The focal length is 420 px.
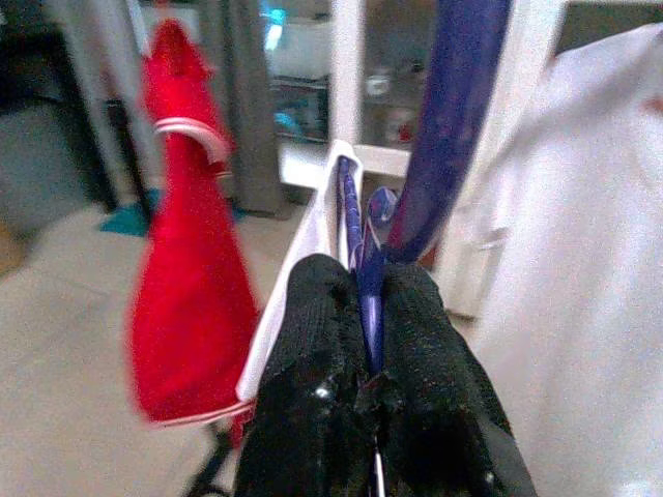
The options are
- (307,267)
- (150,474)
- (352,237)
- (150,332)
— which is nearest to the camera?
(307,267)

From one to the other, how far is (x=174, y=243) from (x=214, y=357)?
0.325ft

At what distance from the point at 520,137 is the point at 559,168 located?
0.166 feet

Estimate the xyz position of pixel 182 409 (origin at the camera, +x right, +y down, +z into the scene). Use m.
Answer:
(-0.122, 0.137, 0.339)

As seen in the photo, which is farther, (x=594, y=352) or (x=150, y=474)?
(x=150, y=474)

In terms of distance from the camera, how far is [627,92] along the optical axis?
13.34 inches

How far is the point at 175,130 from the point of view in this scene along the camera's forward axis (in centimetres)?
30.0

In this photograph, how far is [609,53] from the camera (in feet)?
1.120

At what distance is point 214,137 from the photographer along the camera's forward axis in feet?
1.056

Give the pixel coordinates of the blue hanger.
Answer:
(445, 123)

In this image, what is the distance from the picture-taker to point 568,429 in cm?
48.1

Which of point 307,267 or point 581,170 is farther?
point 581,170

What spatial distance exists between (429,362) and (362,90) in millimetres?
986

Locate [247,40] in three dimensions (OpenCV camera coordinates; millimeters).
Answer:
(-254, -606, 1250)

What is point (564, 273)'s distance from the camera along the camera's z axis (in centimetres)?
43.4

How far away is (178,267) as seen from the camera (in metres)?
0.308

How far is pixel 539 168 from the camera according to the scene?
420mm

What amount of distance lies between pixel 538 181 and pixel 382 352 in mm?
416
